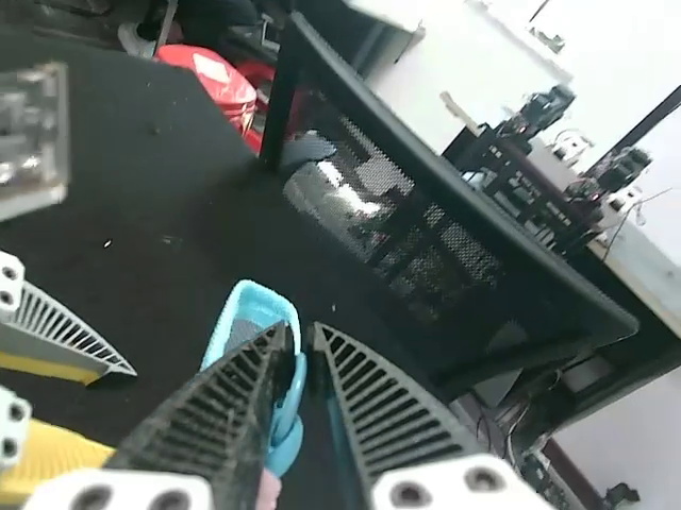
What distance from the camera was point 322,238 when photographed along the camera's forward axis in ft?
1.960

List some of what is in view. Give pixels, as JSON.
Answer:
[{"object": "red container", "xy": [214, 80]}, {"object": "black mesh panel", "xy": [426, 235]}]

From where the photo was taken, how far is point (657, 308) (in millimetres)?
1188

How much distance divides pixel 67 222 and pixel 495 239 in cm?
39.0

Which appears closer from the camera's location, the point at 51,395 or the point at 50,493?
the point at 50,493

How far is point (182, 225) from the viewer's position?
489 mm

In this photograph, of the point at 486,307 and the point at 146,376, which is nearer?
the point at 146,376

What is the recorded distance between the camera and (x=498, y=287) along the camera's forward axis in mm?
493

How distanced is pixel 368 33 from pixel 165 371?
2157mm

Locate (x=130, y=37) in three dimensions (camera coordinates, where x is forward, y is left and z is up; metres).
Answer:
(1.756, 0.740, 0.772)

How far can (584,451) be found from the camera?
4.996 ft

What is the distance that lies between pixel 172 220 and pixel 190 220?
2.0 cm

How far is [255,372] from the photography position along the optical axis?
0.358 feet

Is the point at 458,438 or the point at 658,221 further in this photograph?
the point at 658,221

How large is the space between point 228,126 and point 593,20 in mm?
1810

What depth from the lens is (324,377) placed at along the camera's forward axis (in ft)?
0.387

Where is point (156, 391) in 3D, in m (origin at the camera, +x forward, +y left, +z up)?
(0.362, 0.133, -0.106)

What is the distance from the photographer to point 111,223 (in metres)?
0.445
